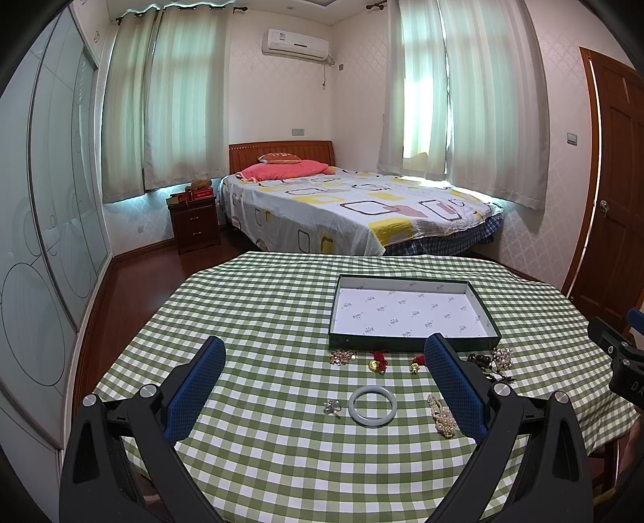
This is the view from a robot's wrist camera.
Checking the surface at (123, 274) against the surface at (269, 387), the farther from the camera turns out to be the surface at (123, 274).
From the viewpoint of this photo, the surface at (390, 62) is 1.73 m away.
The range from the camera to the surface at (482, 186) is 1.56 m.
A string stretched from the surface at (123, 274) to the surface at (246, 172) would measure 1.55 m.
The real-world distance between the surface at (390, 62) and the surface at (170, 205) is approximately 2.49 m.
